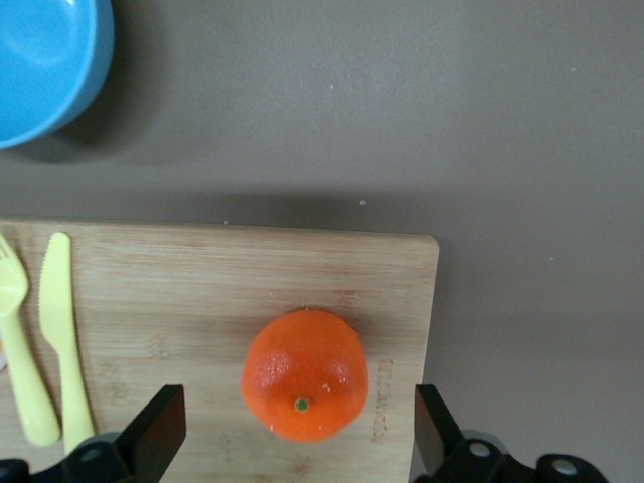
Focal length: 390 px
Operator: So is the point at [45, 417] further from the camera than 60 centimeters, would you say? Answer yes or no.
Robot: No
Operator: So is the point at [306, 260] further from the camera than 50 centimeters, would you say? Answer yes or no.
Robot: No
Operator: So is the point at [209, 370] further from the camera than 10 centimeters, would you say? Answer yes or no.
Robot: Yes
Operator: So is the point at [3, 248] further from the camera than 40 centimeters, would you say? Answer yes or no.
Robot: No
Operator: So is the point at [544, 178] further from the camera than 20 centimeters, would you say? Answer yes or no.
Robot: Yes
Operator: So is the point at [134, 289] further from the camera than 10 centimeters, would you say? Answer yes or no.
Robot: Yes
